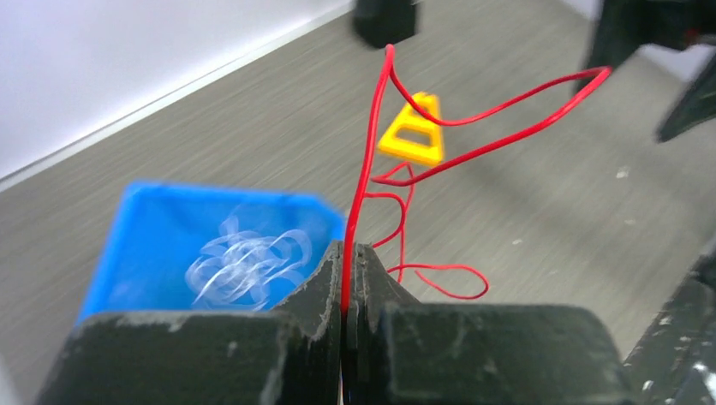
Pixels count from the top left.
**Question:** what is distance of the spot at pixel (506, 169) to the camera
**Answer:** 22.7 in

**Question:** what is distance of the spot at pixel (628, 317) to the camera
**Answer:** 19.1 in

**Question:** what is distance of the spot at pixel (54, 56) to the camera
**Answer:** 18.4 in

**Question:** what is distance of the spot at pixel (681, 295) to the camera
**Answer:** 19.8 in

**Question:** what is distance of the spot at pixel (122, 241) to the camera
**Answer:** 15.0 in

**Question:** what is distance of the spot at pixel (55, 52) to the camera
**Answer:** 18.3 in

